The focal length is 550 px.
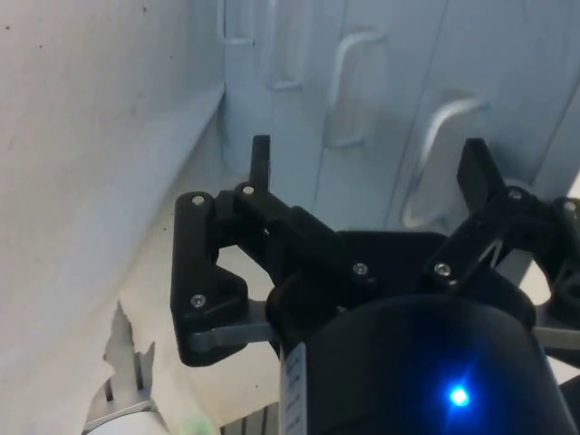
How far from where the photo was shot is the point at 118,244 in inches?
21.57

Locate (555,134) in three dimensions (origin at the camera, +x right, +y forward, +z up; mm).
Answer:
(99, 208, 35)

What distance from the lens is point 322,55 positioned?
0.34 metres

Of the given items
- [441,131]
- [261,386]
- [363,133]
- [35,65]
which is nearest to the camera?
[441,131]

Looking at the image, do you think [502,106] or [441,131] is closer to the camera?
[502,106]

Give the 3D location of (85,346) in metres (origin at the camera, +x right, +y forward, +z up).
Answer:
(-0.231, 0.622, -0.134)

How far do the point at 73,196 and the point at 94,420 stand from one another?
35.6 cm

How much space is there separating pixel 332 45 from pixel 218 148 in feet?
0.78

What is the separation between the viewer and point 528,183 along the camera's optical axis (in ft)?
0.74

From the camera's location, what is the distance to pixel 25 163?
469 mm

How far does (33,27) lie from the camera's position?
1.339ft

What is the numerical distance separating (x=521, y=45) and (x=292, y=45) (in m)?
0.18

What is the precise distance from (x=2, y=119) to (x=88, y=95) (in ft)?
0.22

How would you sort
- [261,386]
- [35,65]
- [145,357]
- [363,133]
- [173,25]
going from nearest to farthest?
[363,133] < [35,65] < [173,25] < [145,357] < [261,386]

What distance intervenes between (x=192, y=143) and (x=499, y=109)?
332 mm

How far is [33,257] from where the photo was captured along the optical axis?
1.738 ft

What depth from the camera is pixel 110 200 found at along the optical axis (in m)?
0.52

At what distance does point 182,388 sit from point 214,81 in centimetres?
42.4

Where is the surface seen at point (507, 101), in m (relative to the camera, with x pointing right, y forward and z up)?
(0.087, 0.224, 0.051)

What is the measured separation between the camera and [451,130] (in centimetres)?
24.6

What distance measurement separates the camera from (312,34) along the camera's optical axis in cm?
34.8

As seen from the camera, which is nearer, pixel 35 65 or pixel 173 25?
pixel 35 65
